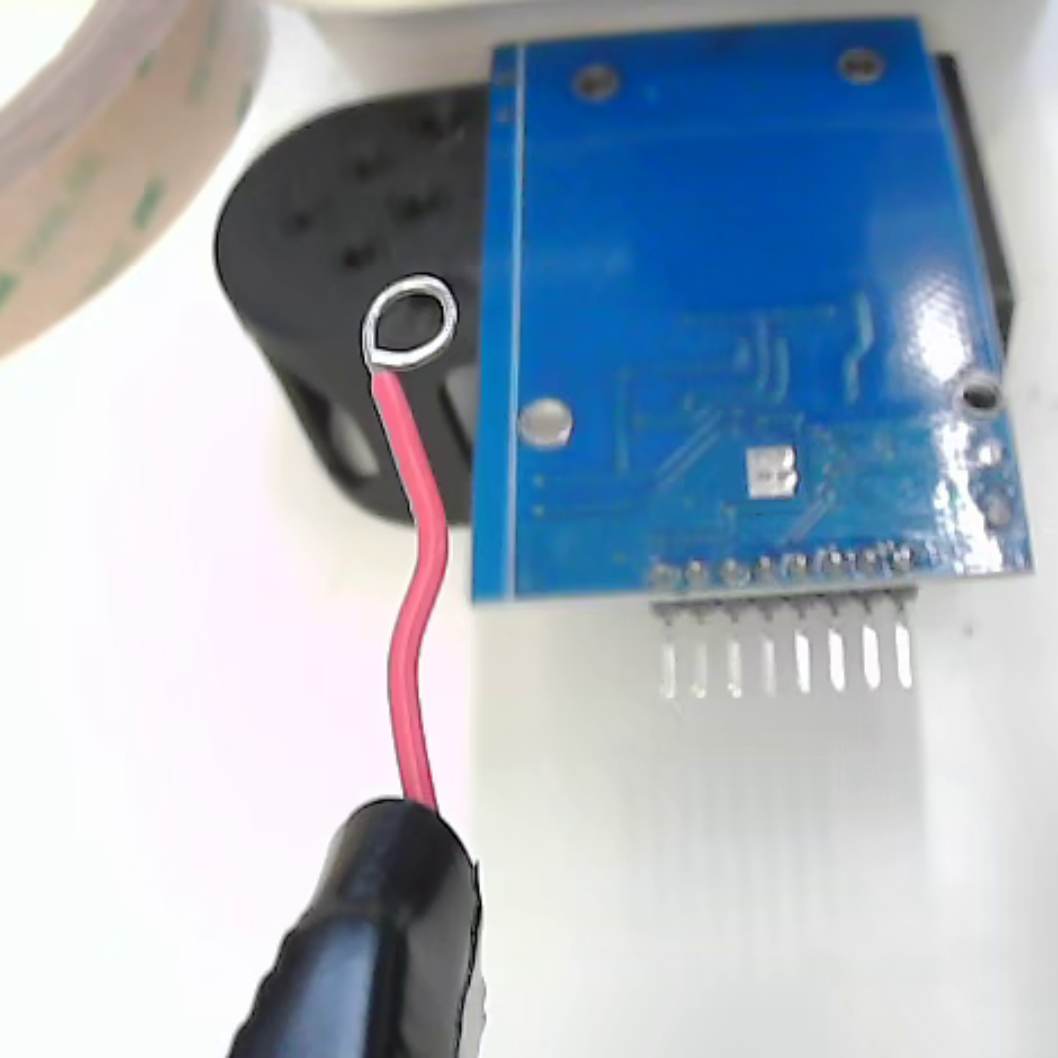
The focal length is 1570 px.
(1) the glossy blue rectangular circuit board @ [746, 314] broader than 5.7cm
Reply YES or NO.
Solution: YES
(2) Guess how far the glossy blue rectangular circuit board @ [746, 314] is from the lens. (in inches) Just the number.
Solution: 10.2
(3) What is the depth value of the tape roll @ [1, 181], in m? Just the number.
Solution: 0.344
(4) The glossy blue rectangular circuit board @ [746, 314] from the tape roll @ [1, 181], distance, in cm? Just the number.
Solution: 19.5
